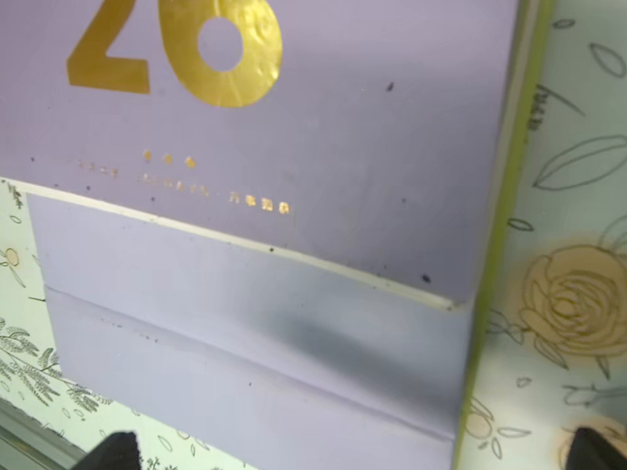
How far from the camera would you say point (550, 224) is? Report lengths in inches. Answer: 3.9 inches
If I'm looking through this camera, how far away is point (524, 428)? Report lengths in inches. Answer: 4.5 inches
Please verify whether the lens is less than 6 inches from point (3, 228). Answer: no
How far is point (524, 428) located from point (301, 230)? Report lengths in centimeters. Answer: 7.7 centimeters
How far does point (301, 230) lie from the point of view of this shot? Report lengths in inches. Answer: 4.0 inches
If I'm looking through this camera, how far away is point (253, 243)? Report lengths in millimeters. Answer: 112 millimeters
